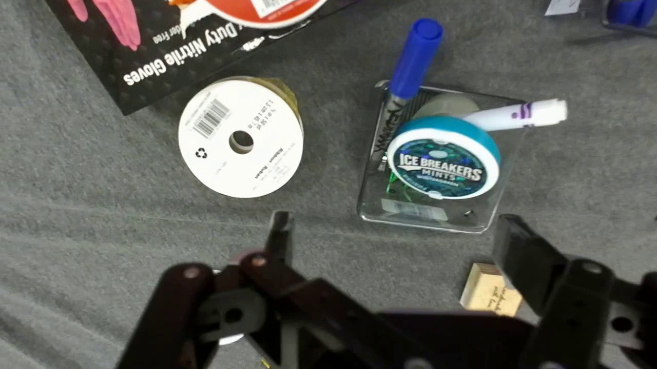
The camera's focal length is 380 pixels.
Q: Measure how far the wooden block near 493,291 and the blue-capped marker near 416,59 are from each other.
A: ~283 mm
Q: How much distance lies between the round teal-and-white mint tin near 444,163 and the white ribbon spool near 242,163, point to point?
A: ~164 mm
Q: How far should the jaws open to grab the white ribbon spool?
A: ~101 mm
